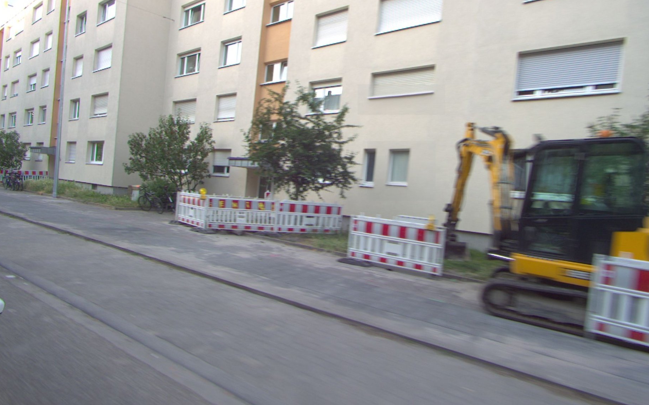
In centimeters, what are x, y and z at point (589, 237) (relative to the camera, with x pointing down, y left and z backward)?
(45, -355, -460)

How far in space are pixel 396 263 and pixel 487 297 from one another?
250cm

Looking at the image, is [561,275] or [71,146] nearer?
[561,275]

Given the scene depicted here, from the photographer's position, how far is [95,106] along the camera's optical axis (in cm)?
2246

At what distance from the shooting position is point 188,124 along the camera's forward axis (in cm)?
1772

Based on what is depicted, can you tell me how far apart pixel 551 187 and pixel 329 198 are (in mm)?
9654

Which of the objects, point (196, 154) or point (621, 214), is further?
point (196, 154)

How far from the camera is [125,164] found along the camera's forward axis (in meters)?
20.6

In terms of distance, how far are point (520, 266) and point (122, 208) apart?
15410 millimetres

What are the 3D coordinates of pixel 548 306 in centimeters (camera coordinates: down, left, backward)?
(140, -312, -478)

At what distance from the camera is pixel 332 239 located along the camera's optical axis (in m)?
9.99

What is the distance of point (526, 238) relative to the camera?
5.02m

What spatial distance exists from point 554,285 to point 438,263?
3433 millimetres

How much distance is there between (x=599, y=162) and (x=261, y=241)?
8.05 metres

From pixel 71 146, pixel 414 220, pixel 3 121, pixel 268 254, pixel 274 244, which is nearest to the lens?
pixel 268 254

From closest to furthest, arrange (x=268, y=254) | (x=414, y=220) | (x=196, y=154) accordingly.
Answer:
(x=268, y=254)
(x=414, y=220)
(x=196, y=154)

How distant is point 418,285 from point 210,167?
15.2 metres

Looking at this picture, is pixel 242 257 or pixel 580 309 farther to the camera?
pixel 242 257

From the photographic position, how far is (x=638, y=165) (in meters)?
4.78

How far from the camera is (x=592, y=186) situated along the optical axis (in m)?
4.69

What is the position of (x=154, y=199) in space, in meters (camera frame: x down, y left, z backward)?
(-0.13, 7.34, -15.24)

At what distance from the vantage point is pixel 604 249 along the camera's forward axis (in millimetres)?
4508

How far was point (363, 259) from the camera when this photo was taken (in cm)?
797
